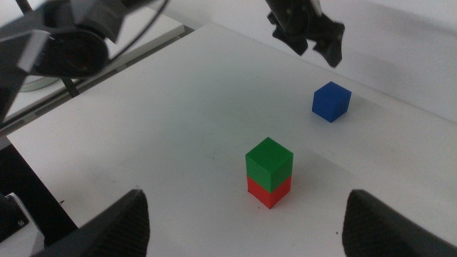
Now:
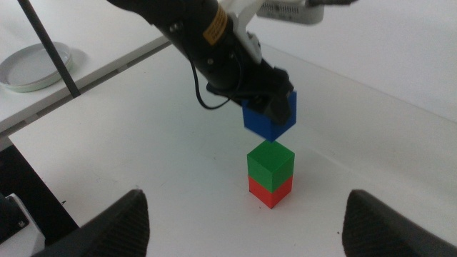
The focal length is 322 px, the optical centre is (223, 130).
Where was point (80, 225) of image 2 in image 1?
[79, 225]
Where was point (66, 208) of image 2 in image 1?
[64, 208]
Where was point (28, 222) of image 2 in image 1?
[27, 221]
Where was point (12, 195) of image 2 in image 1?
[11, 194]
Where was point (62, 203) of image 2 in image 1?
[60, 202]
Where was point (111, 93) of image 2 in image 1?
[110, 92]
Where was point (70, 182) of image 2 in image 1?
[68, 182]
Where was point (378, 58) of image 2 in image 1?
[378, 59]
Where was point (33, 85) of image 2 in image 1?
[32, 84]
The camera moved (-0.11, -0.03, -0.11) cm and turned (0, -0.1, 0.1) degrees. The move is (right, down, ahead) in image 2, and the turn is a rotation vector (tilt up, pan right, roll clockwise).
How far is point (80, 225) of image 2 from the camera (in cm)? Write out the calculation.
In image 1: (79, 225)
Lens distortion: small
With the camera's turn undone = (79, 225) rotated by (0, 0.1, -0.1) degrees = (80, 225)
Shift in x = 80 - 80 = 0 px, too small to triangulate
Estimated depth ~ 51.5 cm
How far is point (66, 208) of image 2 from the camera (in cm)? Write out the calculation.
In image 1: (64, 208)
Lens distortion: small
With the camera's turn undone = (64, 208) rotated by (0, 0.1, -0.1) degrees = (65, 208)
Shift in x = 65 - 66 = -1 px, too small to triangulate
Estimated depth ~ 53.9 cm
